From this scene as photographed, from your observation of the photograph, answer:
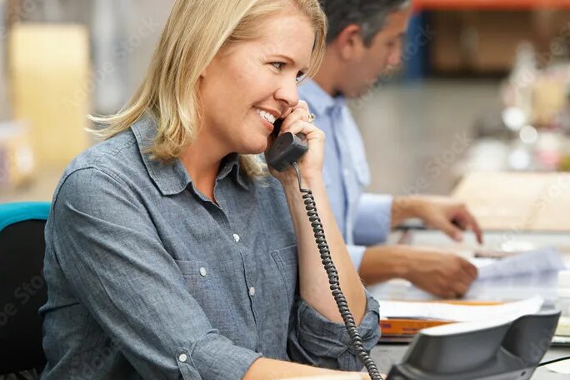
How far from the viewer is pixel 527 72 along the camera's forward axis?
13703 millimetres

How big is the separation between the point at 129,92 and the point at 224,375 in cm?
1707

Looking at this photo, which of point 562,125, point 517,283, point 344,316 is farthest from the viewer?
point 562,125

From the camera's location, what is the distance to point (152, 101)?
3.54m

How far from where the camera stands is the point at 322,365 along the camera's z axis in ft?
12.3

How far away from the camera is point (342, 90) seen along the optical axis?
5688 mm

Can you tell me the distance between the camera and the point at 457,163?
1643 centimetres

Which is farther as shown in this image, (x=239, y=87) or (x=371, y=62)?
(x=371, y=62)

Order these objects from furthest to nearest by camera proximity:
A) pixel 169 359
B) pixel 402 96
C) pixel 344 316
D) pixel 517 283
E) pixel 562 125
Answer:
pixel 402 96, pixel 562 125, pixel 517 283, pixel 344 316, pixel 169 359

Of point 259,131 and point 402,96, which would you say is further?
point 402,96

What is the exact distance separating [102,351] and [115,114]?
430 mm

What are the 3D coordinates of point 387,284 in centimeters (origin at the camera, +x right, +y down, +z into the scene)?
(25, 23, 524)

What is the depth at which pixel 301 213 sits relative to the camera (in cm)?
380

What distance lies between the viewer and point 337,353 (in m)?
3.72

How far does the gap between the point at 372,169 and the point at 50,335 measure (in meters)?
12.6

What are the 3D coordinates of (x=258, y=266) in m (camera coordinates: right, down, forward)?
(-0.04, 0.13, 3.68)

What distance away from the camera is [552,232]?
6383 mm

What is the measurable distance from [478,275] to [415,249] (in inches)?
8.3

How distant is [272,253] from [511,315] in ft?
2.47

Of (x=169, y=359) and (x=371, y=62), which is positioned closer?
(x=169, y=359)

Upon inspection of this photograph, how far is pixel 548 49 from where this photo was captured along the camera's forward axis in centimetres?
2689

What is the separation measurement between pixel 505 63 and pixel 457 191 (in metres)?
20.2

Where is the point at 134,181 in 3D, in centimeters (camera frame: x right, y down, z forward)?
(-23, -1, 334)
